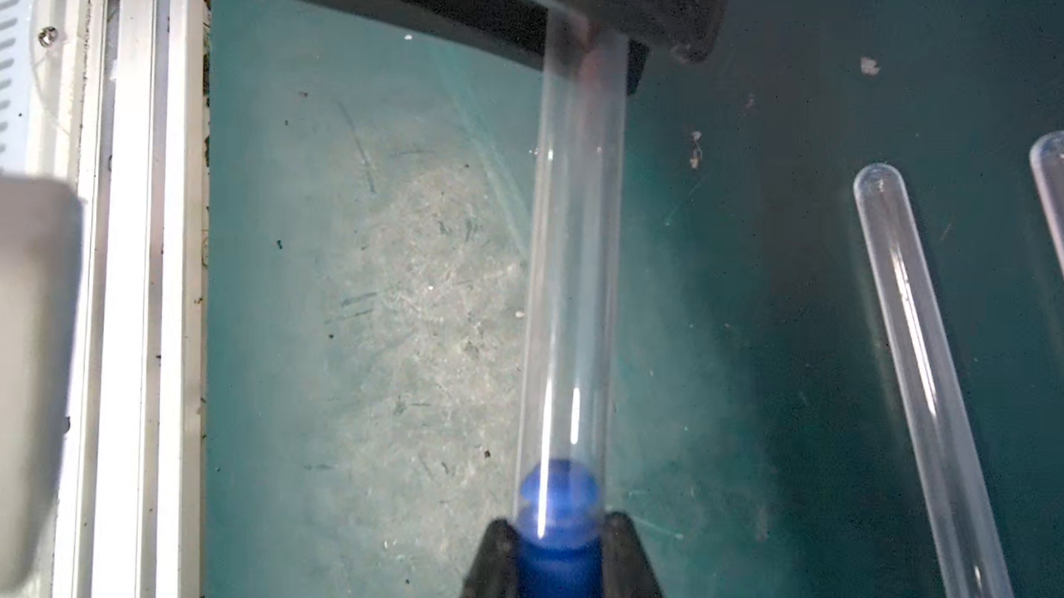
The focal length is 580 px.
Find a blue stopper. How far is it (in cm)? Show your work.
Position in the image: (558, 563)
Opposite edges: (519, 551), (600, 551)
Size in pixels = 600 − 519 = 81 px
Physical size ≈ 1.2 cm
Depth = focal length × physical size ÷ size in pixels = 580 × 1.2 ÷ 81 = 8.6 cm
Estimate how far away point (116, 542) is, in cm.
22.1
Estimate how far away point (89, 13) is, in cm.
28.9
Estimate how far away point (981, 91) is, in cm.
18.1
